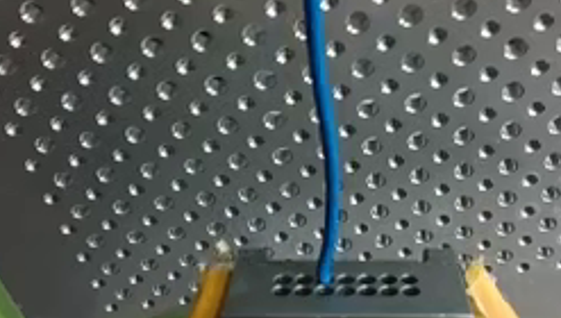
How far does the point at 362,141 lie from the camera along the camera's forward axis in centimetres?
29.8

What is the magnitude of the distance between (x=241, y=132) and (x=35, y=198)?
10.6 centimetres

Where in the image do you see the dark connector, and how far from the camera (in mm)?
[348,296], 114 mm

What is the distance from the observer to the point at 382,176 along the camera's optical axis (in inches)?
12.27

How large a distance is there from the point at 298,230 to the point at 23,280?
148 mm

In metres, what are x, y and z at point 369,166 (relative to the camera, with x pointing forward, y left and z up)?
(0.307, -0.040, -0.004)

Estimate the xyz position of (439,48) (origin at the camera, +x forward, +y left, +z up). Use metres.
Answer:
(0.268, -0.063, 0.043)

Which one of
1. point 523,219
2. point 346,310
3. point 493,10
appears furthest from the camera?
point 523,219

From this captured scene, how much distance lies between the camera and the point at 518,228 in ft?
1.07

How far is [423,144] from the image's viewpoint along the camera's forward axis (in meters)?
0.30

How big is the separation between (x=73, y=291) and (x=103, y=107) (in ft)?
0.41

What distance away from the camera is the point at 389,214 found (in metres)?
0.33

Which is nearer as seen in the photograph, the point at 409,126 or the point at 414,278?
the point at 414,278

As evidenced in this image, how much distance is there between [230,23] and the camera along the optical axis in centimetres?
26.7

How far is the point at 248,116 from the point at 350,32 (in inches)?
2.29

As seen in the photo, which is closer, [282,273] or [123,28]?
[282,273]

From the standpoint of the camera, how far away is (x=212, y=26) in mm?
268

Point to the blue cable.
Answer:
[323,130]

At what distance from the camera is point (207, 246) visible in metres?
0.35
